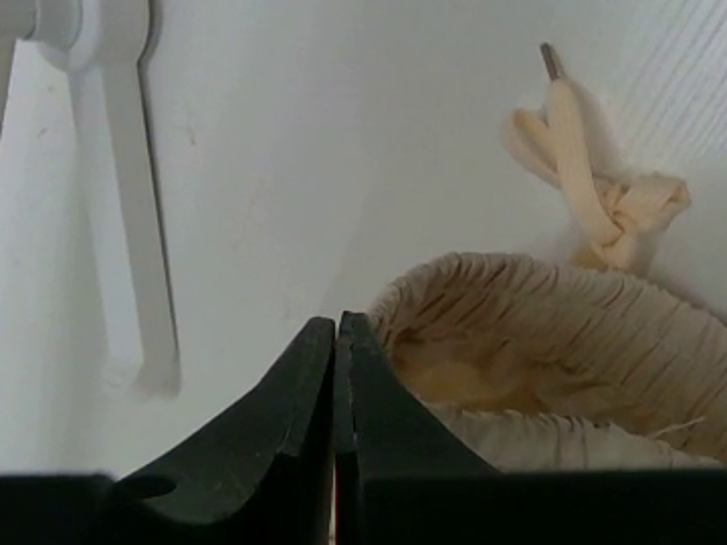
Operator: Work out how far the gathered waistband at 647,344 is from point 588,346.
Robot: 1.7 centimetres
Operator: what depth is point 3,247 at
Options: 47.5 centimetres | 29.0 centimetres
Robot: 47.5 centimetres
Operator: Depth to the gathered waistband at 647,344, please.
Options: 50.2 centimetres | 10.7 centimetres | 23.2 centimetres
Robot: 23.2 centimetres
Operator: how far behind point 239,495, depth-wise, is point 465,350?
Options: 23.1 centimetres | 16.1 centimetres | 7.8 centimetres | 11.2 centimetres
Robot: 16.1 centimetres
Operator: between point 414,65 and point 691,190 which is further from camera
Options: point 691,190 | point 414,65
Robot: point 414,65
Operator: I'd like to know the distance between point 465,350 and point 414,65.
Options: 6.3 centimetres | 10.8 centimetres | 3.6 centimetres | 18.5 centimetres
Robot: 10.8 centimetres
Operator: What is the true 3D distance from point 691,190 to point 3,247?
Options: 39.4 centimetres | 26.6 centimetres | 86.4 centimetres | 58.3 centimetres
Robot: 39.4 centimetres
